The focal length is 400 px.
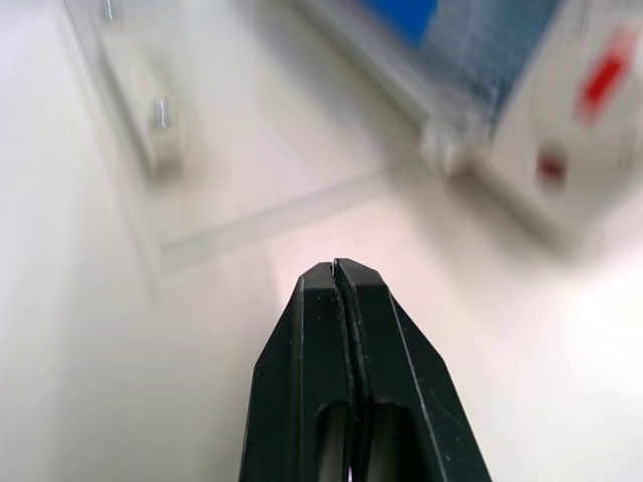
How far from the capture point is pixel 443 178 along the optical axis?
0.20 meters

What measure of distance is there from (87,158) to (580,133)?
217mm

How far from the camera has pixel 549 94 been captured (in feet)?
0.45

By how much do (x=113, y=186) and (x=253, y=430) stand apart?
171 millimetres

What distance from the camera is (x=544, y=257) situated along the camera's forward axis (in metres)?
0.18

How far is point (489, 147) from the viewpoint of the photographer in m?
0.17

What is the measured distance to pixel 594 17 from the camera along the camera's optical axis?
0.376 ft

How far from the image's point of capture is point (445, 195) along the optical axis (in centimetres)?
19.4

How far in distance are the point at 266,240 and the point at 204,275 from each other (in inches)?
1.21

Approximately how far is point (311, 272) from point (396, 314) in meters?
0.02

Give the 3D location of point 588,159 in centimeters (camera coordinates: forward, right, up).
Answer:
(13.2, 9.2, 2.8)

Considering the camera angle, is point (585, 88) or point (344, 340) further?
point (585, 88)

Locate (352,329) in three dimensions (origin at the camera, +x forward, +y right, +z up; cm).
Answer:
(6.6, 0.6, -1.5)

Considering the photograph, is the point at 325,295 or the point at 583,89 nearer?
the point at 325,295

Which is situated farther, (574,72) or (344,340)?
(574,72)

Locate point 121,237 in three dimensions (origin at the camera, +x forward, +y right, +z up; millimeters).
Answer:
(176, -87, 1)

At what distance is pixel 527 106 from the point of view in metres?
0.14

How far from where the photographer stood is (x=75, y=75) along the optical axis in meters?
0.24

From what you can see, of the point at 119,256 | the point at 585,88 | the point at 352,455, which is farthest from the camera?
the point at 119,256

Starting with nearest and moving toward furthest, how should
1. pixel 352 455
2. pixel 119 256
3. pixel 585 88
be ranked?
pixel 352 455, pixel 585 88, pixel 119 256

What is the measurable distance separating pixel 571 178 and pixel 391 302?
11.0cm

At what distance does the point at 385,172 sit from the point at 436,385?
0.15m

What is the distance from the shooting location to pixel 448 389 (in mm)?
60
